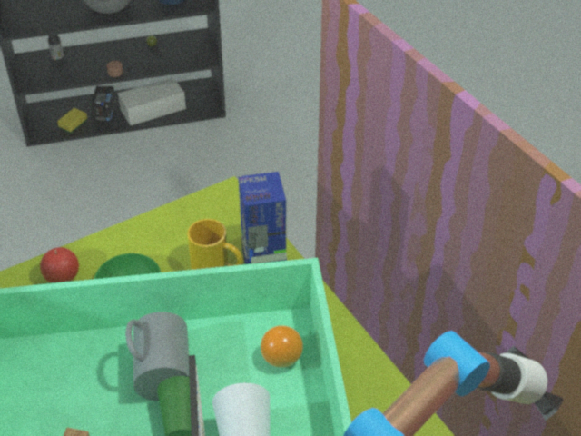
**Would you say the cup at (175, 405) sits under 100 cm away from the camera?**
no

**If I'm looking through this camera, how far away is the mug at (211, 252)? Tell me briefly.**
The mug at (211, 252) sits 168 cm from the camera.

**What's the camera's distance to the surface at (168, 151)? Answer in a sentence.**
The camera is separated from the surface at (168, 151) by 339 cm.

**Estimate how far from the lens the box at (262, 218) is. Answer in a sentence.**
The distance between the lens and the box at (262, 218) is 162 cm.

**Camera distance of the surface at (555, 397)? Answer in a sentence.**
The camera's distance to the surface at (555, 397) comes out to 132 cm.

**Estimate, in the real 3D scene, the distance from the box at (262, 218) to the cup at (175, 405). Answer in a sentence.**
Taking depth into account, the box at (262, 218) and the cup at (175, 405) are 36 cm apart.

